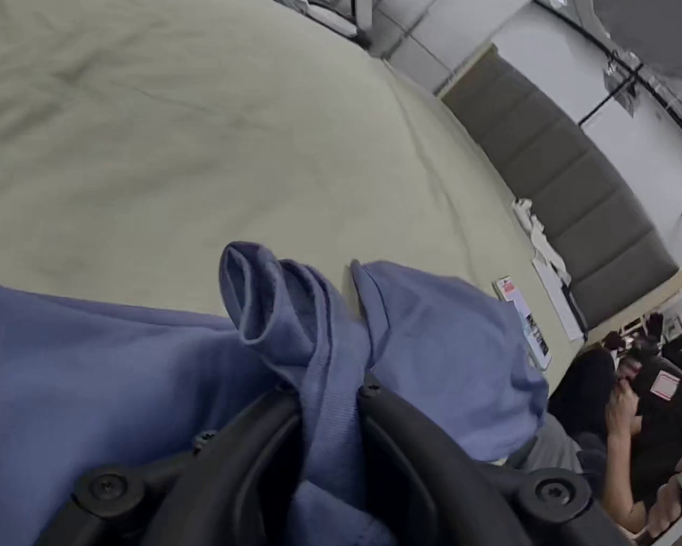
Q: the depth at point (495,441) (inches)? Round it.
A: 6 inches
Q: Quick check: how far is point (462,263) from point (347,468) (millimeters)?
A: 325 millimeters
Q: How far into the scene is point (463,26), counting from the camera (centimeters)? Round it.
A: 210 centimeters
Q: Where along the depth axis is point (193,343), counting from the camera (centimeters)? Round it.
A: 12 centimeters
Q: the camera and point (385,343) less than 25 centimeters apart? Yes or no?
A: yes
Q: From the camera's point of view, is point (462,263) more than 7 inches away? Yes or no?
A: yes
